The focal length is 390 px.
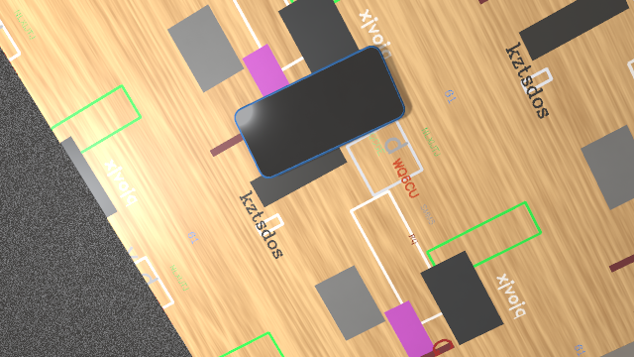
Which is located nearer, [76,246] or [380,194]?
[380,194]

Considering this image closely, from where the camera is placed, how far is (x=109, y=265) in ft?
4.447

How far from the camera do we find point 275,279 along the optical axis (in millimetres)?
376

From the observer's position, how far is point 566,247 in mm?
360

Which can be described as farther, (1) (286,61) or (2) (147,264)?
(2) (147,264)

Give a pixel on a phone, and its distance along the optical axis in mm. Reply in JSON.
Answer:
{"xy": [320, 112], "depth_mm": 345}

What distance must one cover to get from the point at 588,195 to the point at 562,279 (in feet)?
0.267

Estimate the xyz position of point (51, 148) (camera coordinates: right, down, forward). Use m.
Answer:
(-0.900, -0.102, 1.311)

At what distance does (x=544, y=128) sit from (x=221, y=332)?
36.0 centimetres

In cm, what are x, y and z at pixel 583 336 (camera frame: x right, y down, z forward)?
(25.5, 15.1, 37.0)

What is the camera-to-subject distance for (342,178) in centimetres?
36.0

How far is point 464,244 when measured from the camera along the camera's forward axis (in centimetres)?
36.3

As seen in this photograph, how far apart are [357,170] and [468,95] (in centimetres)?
11.9

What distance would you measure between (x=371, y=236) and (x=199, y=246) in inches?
6.54

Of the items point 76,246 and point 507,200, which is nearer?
point 507,200

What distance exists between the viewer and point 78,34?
1.161 ft

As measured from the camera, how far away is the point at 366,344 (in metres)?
0.380

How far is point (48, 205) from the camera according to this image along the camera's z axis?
133.7 cm
